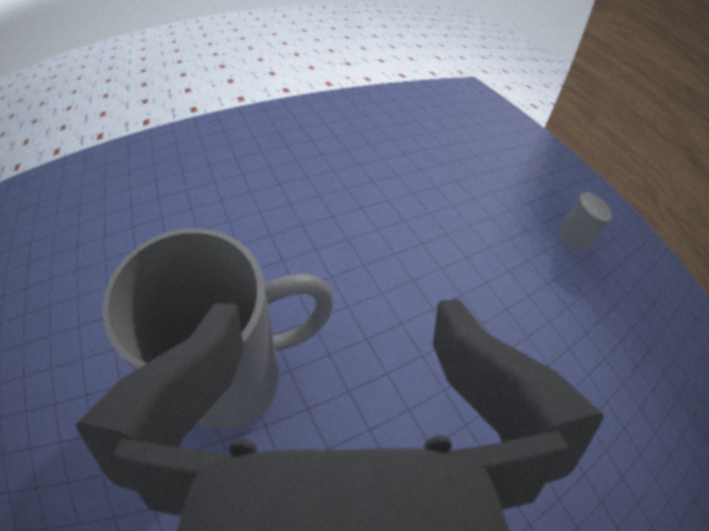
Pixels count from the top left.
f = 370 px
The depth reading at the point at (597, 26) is 57.0 centimetres.
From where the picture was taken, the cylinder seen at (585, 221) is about 30.7 centimetres away.
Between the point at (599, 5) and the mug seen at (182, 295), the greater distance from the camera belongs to the point at (599, 5).
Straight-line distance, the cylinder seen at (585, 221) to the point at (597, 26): 63.4 centimetres.
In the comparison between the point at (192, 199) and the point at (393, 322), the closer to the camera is the point at (393, 322).
